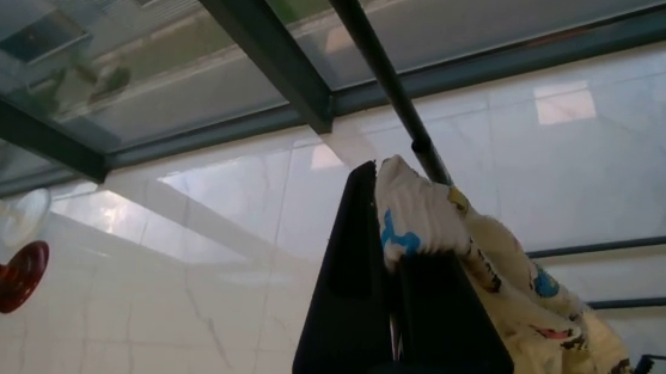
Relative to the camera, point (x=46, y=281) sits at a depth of 2.03 m.
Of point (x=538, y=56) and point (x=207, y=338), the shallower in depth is point (x=538, y=56).
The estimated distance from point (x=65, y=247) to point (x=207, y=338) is 1.13 m.
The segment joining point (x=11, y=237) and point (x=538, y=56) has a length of 2.77 m.
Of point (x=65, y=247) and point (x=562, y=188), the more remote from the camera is point (x=65, y=247).
